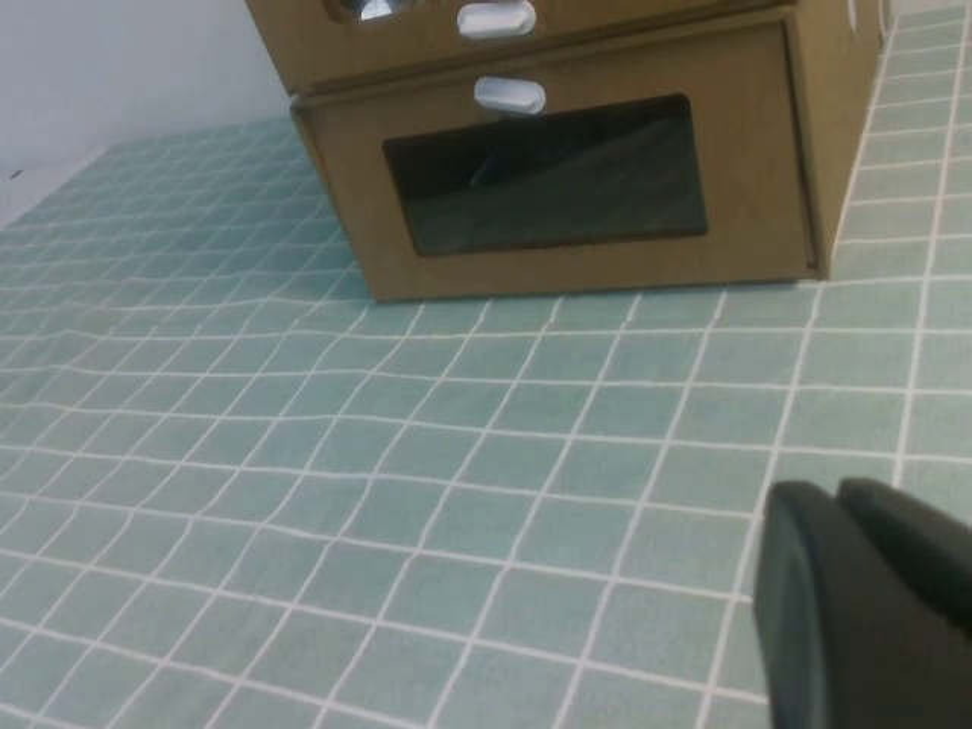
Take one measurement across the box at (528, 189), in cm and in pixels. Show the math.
True span ≈ 29.6 cm
Endpoints: (343, 222), (861, 131)
Span in the image = √((861 − 343)² + (222 − 131)²) = 526 px
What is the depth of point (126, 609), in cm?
41.2
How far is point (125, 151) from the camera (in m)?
1.072
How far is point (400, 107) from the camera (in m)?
0.475
